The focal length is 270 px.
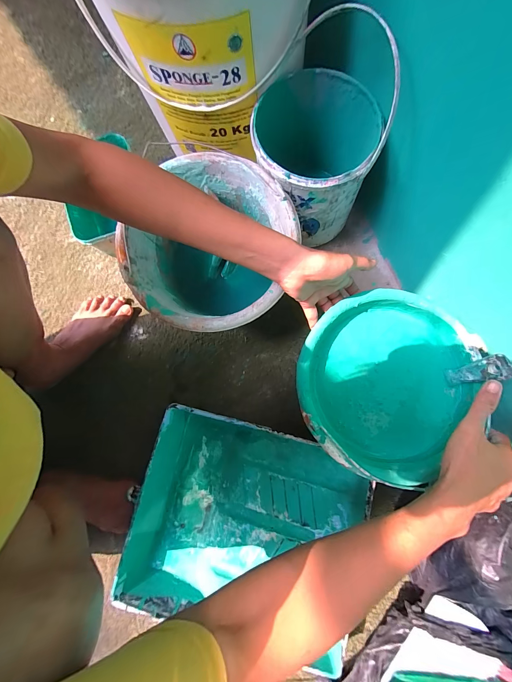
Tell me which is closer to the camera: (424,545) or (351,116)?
(424,545)

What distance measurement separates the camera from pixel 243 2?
280 mm

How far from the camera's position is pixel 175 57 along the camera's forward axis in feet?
1.093

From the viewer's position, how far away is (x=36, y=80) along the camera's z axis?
2.324 feet

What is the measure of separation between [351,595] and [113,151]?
434mm

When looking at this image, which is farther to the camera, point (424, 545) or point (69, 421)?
point (69, 421)

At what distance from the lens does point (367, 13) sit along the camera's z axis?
0.282 meters

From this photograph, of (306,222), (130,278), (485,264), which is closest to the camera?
(485,264)

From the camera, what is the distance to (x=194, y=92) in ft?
1.231

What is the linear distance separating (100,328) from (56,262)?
20.4 centimetres

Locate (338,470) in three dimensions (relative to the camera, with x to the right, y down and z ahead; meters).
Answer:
(0.135, 0.206, 0.437)

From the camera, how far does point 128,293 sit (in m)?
0.575

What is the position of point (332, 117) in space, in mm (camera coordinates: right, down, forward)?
(124, -356, 413)

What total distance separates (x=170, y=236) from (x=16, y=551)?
0.287 m

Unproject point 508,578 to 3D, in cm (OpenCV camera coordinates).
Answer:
(28.6, 26.6, 29.4)

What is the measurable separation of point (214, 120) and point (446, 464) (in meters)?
0.545

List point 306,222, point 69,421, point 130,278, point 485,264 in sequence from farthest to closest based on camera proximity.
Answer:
point 69,421
point 306,222
point 130,278
point 485,264

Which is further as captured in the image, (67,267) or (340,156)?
(67,267)

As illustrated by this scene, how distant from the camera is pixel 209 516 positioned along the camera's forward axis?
1.583 feet

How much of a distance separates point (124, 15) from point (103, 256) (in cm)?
37.7

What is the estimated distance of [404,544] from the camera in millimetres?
236

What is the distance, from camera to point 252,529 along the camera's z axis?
0.457 m

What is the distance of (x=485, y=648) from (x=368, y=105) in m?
0.738
